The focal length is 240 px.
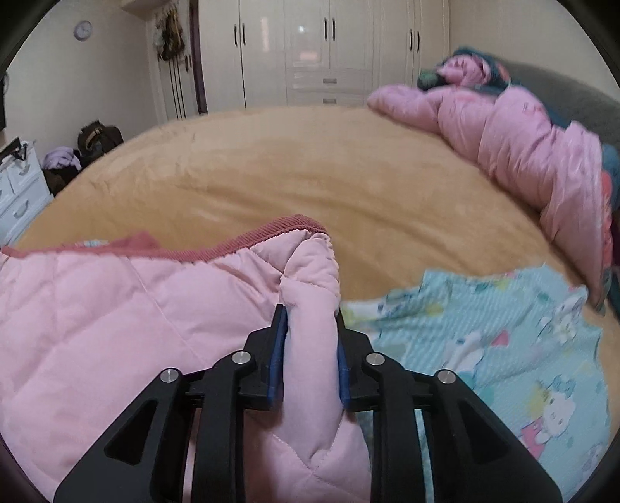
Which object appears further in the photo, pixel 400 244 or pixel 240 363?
pixel 400 244

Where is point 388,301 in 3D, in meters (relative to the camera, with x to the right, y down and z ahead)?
(0.067, 0.040, 0.187)

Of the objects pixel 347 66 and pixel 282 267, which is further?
pixel 347 66

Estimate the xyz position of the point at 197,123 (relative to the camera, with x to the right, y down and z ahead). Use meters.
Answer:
(-0.558, -0.654, 0.971)

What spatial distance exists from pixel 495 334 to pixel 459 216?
22.4cm

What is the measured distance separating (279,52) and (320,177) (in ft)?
6.746

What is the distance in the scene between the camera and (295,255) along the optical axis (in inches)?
5.54

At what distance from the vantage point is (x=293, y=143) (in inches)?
22.70

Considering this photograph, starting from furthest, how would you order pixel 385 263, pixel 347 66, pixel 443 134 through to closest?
pixel 347 66 → pixel 443 134 → pixel 385 263

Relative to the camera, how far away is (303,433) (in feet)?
0.227

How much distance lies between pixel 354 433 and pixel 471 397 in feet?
0.156

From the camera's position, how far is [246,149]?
552 mm

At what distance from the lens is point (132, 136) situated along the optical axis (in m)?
1.948

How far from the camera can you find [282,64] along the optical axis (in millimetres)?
1646

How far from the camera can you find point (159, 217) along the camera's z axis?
0.320 meters

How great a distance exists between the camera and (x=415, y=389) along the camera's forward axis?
0.203 ft

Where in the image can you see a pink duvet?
(523,147)

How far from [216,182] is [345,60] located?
2.105 meters
